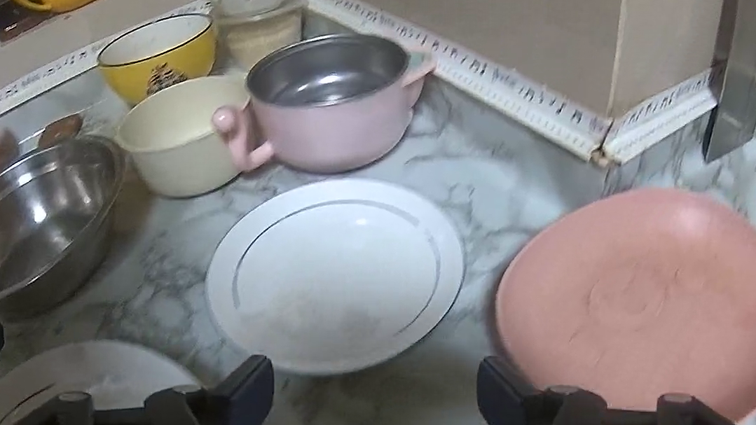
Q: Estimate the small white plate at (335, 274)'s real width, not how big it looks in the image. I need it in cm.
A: approximately 15.5 cm
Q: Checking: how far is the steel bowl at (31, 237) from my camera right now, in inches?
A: approximately 15.0 in
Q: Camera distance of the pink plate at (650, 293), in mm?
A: approximately 281 mm
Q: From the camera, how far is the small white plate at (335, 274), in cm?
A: approximately 32.1 cm
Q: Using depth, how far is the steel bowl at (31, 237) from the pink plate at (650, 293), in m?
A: approximately 0.475 m
